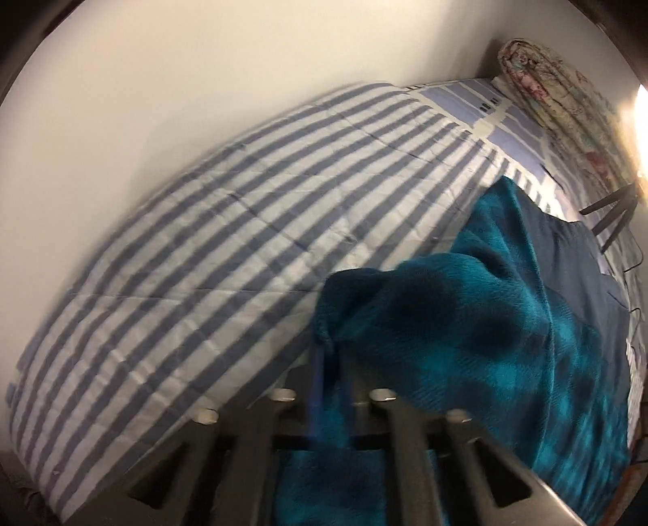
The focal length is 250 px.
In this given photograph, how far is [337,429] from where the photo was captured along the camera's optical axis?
108 millimetres

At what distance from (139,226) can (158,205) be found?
2.3cm

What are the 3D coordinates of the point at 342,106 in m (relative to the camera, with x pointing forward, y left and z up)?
(0.228, -0.019, 0.190)

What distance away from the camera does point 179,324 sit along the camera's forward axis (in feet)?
0.436

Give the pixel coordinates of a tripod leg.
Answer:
[613,214]

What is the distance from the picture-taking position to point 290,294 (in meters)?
0.149

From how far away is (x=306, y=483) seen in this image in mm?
99

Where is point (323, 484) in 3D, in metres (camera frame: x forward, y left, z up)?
(0.100, 0.001, -0.110)

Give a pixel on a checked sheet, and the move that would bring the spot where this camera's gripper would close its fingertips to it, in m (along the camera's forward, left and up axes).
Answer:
[486,105], offset (0.236, -0.353, 0.418)

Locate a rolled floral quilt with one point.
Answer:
(555, 84)

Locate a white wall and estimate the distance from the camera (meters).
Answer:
(161, 101), 0.122 meters

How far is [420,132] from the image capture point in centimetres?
23.0

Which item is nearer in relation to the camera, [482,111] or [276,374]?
[276,374]

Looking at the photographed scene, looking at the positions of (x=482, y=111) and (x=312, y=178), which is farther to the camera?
(x=482, y=111)

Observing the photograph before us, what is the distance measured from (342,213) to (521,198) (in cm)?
18.6

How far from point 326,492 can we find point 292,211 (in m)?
0.180

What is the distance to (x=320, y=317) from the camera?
129mm

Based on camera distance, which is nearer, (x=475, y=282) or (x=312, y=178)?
(x=475, y=282)

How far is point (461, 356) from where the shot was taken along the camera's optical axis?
0.401 feet

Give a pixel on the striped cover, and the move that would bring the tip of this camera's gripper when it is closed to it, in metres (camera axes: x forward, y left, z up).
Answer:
(202, 251), offset (0.023, 0.083, 0.055)

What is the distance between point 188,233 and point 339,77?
0.253 metres

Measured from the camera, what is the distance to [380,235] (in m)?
0.172
